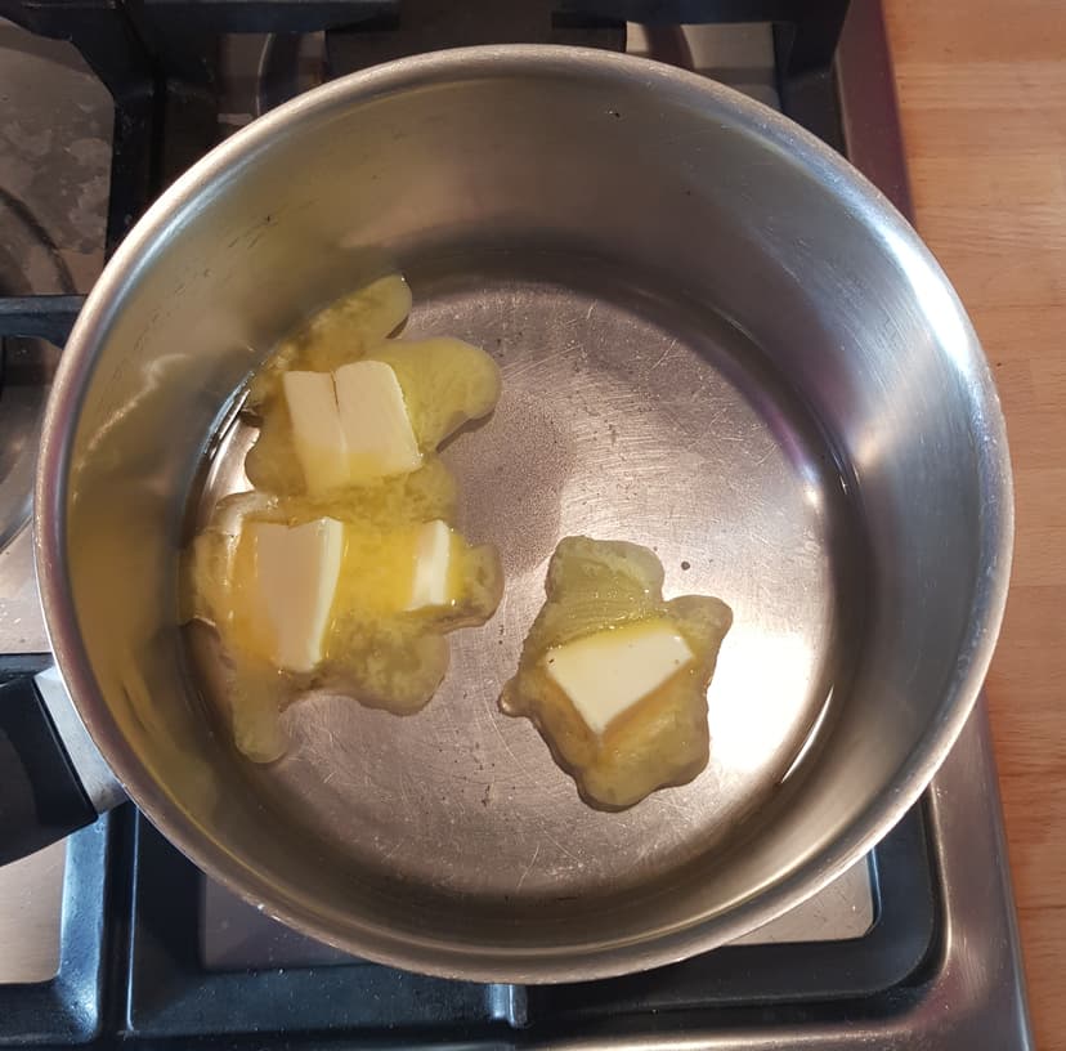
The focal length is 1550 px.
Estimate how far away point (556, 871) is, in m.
0.332
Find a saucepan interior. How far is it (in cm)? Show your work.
Pixel: (609, 426)
Edge pixels: (45, 481), (1003, 511)
Span in the image = √((1003 - 45)² + (511 - 481)²) = 958 px
True span ≈ 20.7 cm
Depth = focal length · true span / span in the image = 1550 · 20.7 / 958 = 33.5 cm
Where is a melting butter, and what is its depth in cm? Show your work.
Pixel: (345, 523)
Edge pixels: (280, 755), (399, 280)
Span in the image = √((399 - 280)² + (755 - 280)²) = 490 px
True span ≈ 10.8 cm
Depth = focal length · true span / span in the image = 1550 · 10.8 / 490 = 34.2 cm
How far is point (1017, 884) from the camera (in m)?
0.327
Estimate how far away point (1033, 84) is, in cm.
36.3
